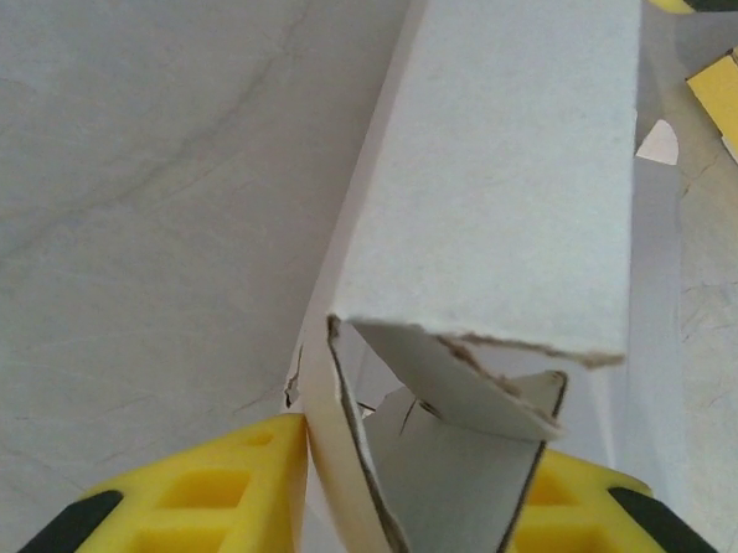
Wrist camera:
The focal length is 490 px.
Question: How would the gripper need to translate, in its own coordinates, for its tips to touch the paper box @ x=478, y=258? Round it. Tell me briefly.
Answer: You'd move 1cm right, 5cm up and 3cm back.

